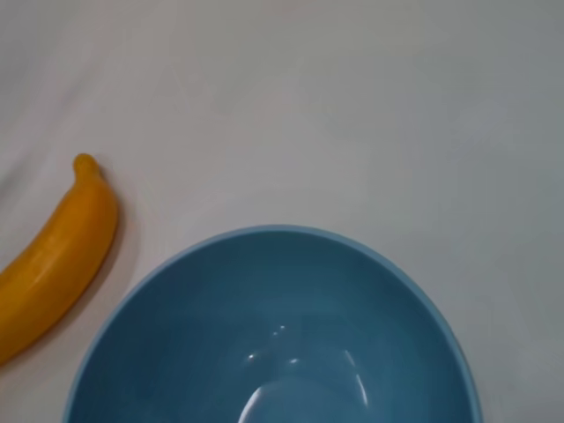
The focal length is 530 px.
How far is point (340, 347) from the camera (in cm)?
24.6
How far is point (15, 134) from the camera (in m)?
0.402
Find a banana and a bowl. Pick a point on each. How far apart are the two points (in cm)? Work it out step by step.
Banana: pixel (53, 256), depth: about 29.9 cm
Bowl: pixel (282, 327), depth: about 25.4 cm
Difference in the image plane: about 13.1 cm
Depth difference = 29.9 - 25.4 = 4.5 cm
Distance = sqrt(difference in the image plane^2 + depth difference^2) = sqrt(13.1^2 + 4.5^2) = 13.9 cm
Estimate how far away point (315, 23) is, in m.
0.361
